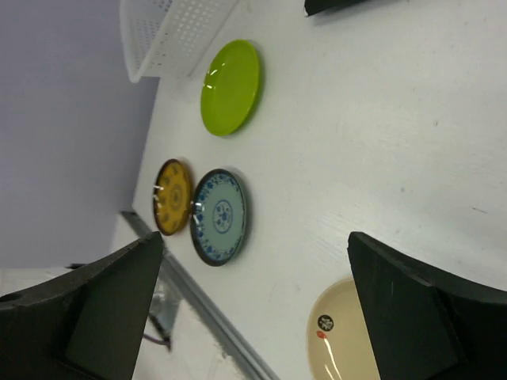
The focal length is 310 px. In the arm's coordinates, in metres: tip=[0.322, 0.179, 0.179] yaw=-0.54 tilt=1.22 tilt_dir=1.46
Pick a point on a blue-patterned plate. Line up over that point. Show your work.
Blue-patterned plate: pixel (219, 209)
Where the gripper would land: (416, 244)
Offset right in the picture ≈ -0.294 m
Offset up in the picture ≈ 0.060 m
Picture right, in the arm's axes = (cos(yaw), sin(yaw)) = (cos(-0.54), sin(-0.54)) = (0.858, -0.514)
Picture up, in the arm's axes = (-sin(yaw), cos(yaw)) = (0.514, 0.858)
Move = offset right * picture right + offset up * picture up = -0.294 * (0.858, -0.514) + 0.060 * (0.514, 0.858) = (-0.221, 0.203) m
Target = tip + move = (0.322, 0.179) + (-0.221, 0.203) = (0.101, 0.382) m
Length of the move = sqrt((-0.221)^2 + 0.203^2) = 0.300 m
Lined up to begin with (within 0.02 m)? 0.300 >= 0.02, so no
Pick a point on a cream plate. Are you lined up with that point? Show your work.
Cream plate: pixel (338, 346)
Where the gripper would land: (416, 244)
Offset right in the picture ≈ -0.084 m
Offset up in the picture ≈ -0.101 m
Picture right, in the arm's axes = (cos(yaw), sin(yaw)) = (cos(-0.54), sin(-0.54)) = (0.858, -0.514)
Picture up, in the arm's axes = (-sin(yaw), cos(yaw)) = (0.514, 0.858)
Move = offset right * picture right + offset up * picture up = -0.084 * (0.858, -0.514) + (-0.101) * (0.514, 0.858) = (-0.124, -0.043) m
Target = tip + move = (0.322, 0.179) + (-0.124, -0.043) = (0.198, 0.136) m
Length of the move = sqrt((-0.124)^2 + (-0.043)^2) = 0.131 m
Lined up (within 0.02 m)? 0.131 >= 0.02, so no
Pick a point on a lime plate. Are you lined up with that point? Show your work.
Lime plate: pixel (230, 93)
Where the gripper would land: (416, 244)
Offset right in the picture ≈ -0.259 m
Offset up in the picture ≈ 0.245 m
Picture right, in the arm's axes = (cos(yaw), sin(yaw)) = (cos(-0.54), sin(-0.54)) = (0.858, -0.514)
Picture up, in the arm's axes = (-sin(yaw), cos(yaw)) = (0.514, 0.858)
Move = offset right * picture right + offset up * picture up = -0.259 * (0.858, -0.514) + 0.245 * (0.514, 0.858) = (-0.096, 0.343) m
Target = tip + move = (0.322, 0.179) + (-0.096, 0.343) = (0.226, 0.522) m
Length of the move = sqrt((-0.096)^2 + 0.343^2) = 0.356 m
Lined up (within 0.02 m)? 0.356 >= 0.02, so no
